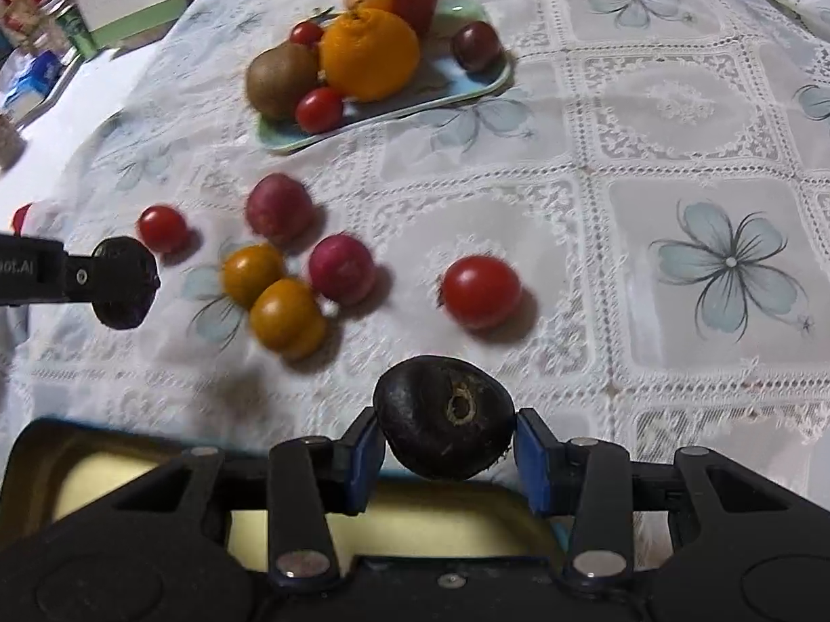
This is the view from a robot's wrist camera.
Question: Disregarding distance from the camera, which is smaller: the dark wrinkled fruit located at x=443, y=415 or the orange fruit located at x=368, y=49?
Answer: The dark wrinkled fruit.

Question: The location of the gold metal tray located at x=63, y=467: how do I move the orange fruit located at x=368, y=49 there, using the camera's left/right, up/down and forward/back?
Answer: Left: 188 millimeters, down: 271 millimeters, back: 70 millimeters.

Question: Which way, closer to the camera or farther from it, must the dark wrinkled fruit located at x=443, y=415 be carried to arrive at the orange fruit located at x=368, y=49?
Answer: Farther.

